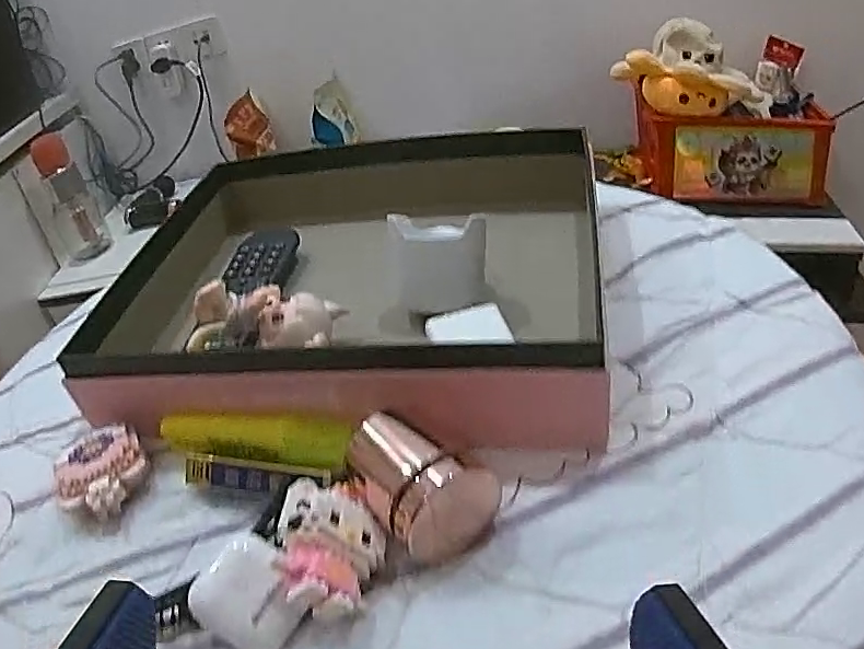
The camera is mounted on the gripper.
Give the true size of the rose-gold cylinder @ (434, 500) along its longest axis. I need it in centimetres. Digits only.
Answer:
6.4
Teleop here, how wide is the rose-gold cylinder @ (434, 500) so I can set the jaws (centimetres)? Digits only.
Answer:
3.8
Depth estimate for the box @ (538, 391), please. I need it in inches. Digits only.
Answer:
11.0
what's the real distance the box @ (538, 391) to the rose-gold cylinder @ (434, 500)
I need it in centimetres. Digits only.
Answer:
6.9
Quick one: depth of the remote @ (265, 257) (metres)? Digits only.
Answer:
0.437
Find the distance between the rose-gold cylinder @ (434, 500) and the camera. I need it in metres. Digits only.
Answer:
0.250
